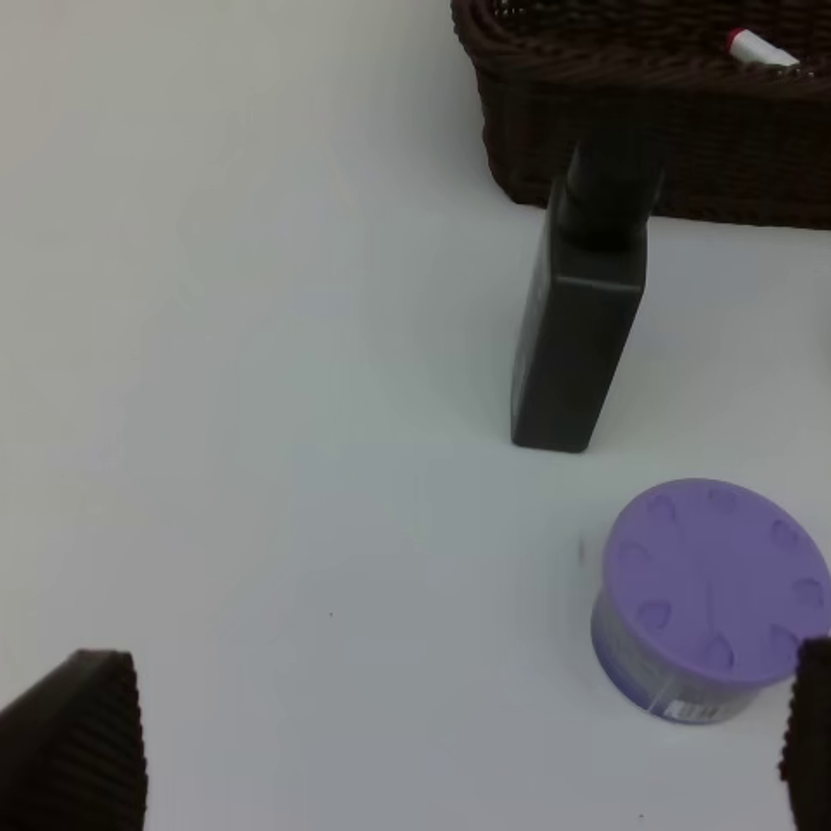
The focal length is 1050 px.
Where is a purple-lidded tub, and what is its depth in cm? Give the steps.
Pixel: (715, 580)
Edges: (616, 683), (785, 514)
Size in the image = sqrt((785 - 616)**2 + (683 - 514)**2) = 239 px
Actual size ~ 8.4 cm
Distance from the camera = focal length * actual size / size in the image = 1050 * 8.4 / 239 = 36.9 cm
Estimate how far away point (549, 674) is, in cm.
38.3
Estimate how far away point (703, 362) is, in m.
0.481
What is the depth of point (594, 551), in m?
0.416
